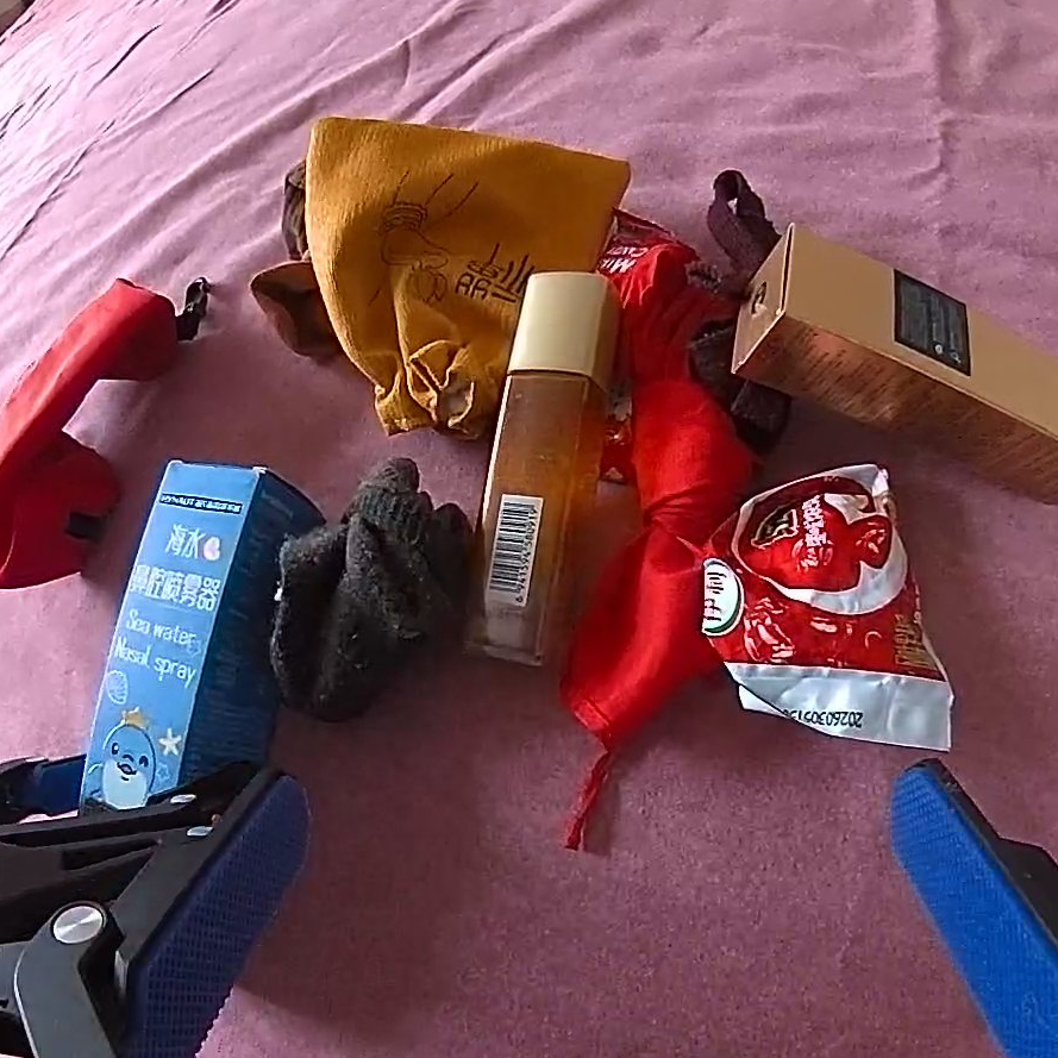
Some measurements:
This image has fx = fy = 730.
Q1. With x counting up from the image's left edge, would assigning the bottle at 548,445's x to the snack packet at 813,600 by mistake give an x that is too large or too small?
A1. too small

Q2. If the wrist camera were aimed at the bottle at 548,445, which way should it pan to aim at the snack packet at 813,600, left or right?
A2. right

